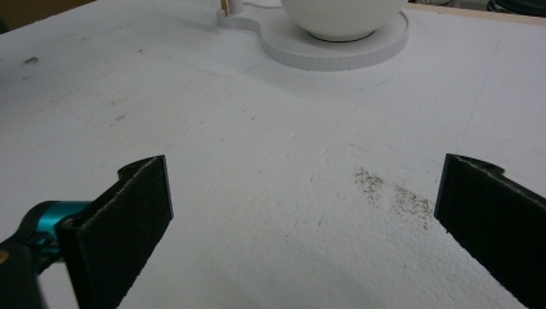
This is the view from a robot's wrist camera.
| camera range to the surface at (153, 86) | 0.291 metres. |
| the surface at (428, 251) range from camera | 0.146 metres. |
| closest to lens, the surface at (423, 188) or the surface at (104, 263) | The surface at (104, 263). |
